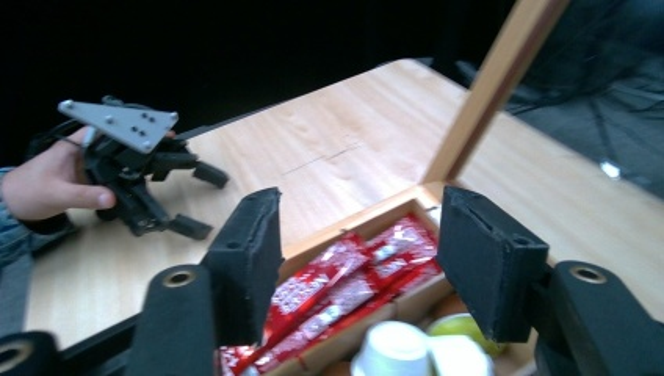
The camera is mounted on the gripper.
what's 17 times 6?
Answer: 102
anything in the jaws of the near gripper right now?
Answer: No, the jaws are open with nothing between them.
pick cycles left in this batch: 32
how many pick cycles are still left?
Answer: 32 pick cycles
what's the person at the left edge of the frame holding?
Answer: a black gripper with a metal plate
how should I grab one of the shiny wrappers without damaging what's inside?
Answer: gently, by one end
Kindly provide the distance between pixel (x=343, y=96) and the red packets at (x=345, y=289). [m] Digits only.
Answer: 0.371
